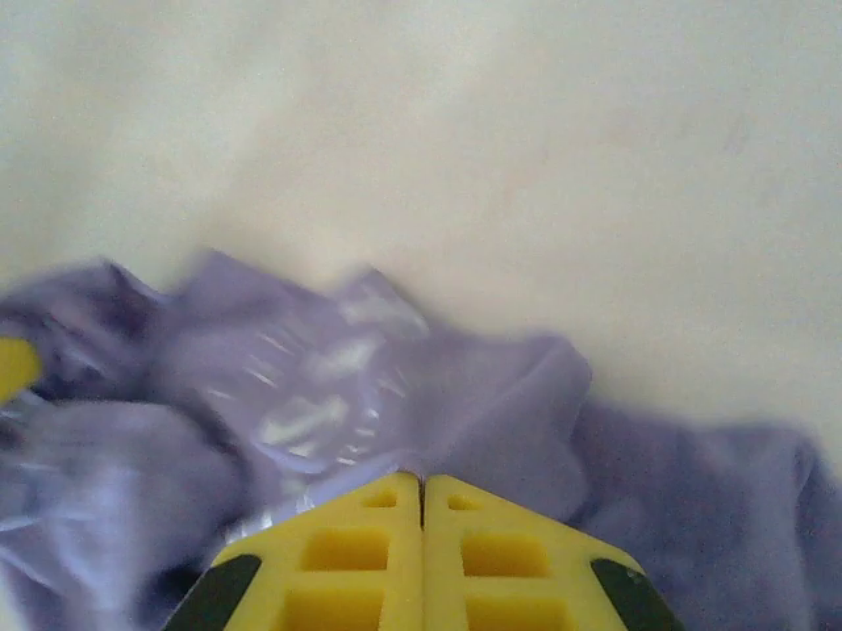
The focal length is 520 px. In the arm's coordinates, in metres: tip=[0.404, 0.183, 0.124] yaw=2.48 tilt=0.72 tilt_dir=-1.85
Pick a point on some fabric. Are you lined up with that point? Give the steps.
Fabric: at (272, 395)
Going straight down, the gripper lands at: (490, 468)
Gap right in the picture ~ -0.090 m
Gap up in the picture ~ 0.023 m
Picture right, in the arm's axes = (cos(yaw), sin(yaw)) = (cos(2.48), sin(2.48)) = (-0.789, 0.614)
Picture up, in the arm's axes = (-sin(yaw), cos(yaw)) = (-0.614, -0.789)
Move = gap right * picture right + gap up * picture up = -0.090 * (-0.789, 0.614) + 0.023 * (-0.614, -0.789) = (0.057, -0.073) m
Goal = tip + move = (0.404, 0.183) + (0.057, -0.073) = (0.461, 0.110) m
Distance to move = sqrt(0.057**2 + (-0.073)**2) = 0.093 m
Lined up (within 0.02 m)? 0.093 >= 0.02, so no
